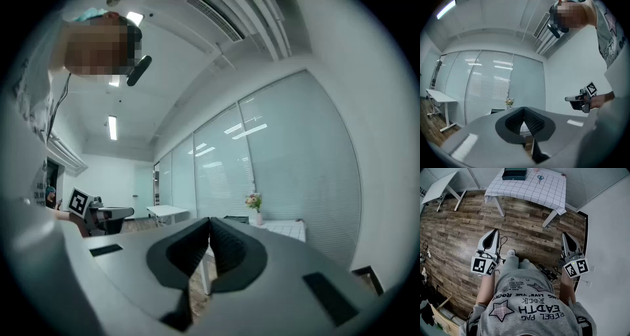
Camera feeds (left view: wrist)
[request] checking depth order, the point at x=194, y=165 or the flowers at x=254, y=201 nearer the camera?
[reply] flowers at x=254, y=201
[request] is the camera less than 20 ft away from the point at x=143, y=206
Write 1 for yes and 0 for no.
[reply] 1
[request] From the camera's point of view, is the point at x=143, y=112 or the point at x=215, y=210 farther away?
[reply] point at x=143, y=112
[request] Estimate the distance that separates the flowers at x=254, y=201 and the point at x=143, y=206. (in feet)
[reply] 14.4
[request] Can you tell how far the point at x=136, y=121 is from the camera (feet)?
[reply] 8.9
